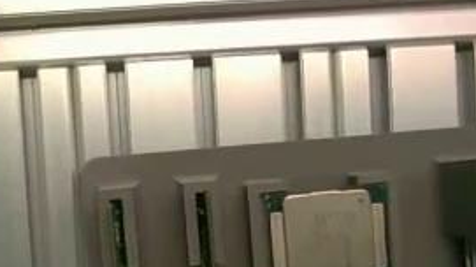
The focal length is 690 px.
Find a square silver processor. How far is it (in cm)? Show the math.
Position in the image: (329, 223)
Edges: (285, 245), (373, 238)
Apparent size = sqrt((373 - 285)**2 + (245 - 238)**2) = 88 px
True size ~ 3.8 cm
Distance from the camera = focal length * true size / apparent size = 690 * 3.8 / 88 = 29.8 cm
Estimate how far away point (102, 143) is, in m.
0.316
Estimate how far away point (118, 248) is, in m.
0.291
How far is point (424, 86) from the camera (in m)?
0.314
